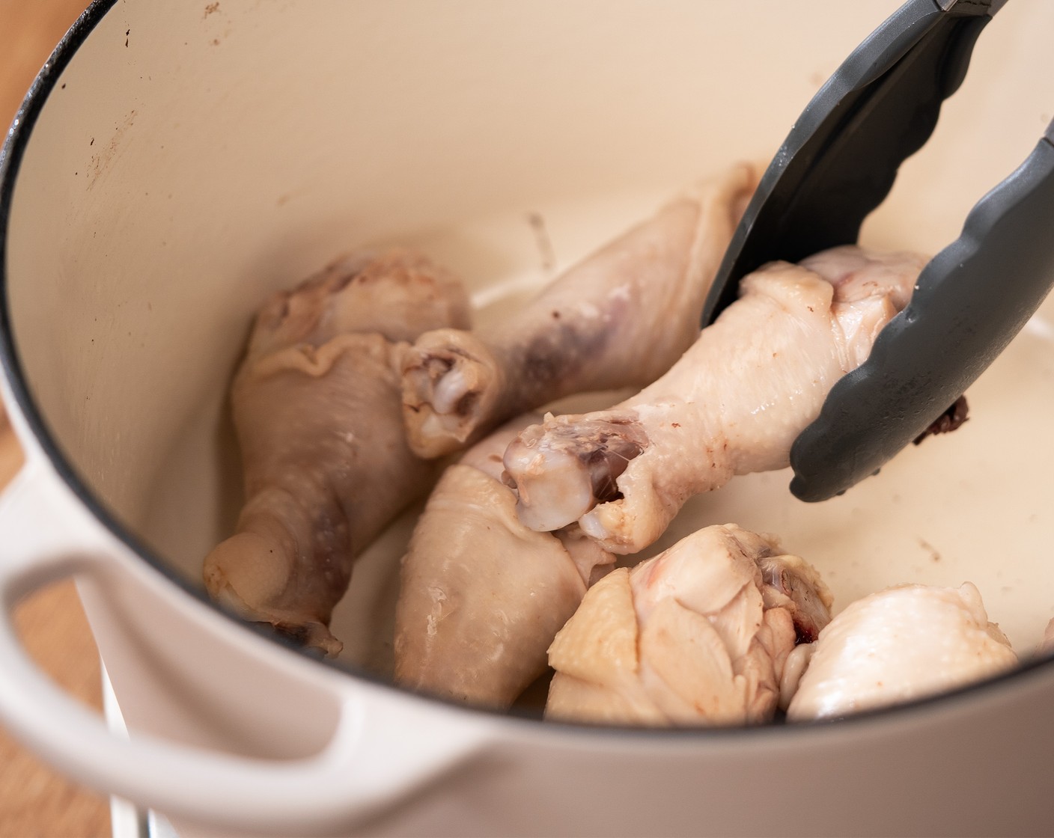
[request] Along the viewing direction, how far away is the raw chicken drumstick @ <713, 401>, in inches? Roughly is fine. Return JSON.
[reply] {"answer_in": 15}
